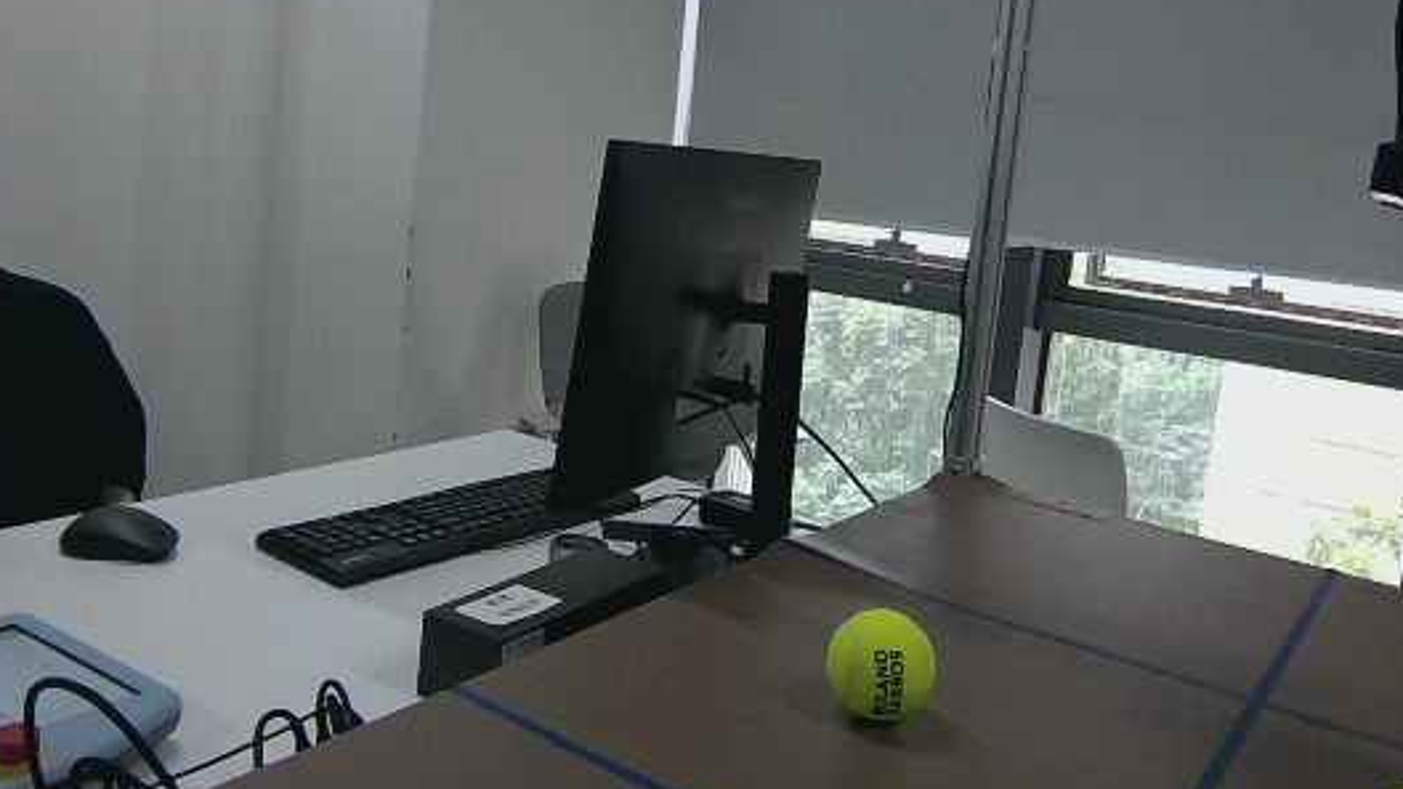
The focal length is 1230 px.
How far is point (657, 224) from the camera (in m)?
1.088
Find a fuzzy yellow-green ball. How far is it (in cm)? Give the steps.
Position in the image: (880, 662)
Edge pixels: (880, 609), (880, 721)
Span in pixels = 721 - 609 = 112 px
True span ≈ 6.7 cm
Distance from the camera = focal length × true span / span in pixels = 1230 × 6.7 / 112 = 73.6 cm
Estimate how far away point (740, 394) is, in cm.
130.1
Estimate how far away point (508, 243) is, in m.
2.624
